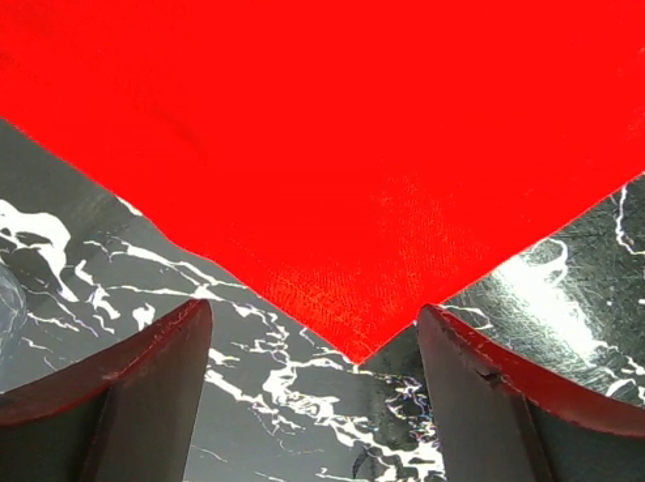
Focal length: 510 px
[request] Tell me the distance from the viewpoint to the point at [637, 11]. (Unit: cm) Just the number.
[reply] 15.2
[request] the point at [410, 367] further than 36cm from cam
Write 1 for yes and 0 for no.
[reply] 0
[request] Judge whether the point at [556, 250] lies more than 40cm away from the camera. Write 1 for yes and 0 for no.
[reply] 0
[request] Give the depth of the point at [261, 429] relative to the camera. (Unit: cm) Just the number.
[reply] 29.9
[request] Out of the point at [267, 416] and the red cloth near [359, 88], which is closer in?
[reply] red cloth near [359, 88]
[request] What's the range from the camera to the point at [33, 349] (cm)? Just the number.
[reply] 25.4
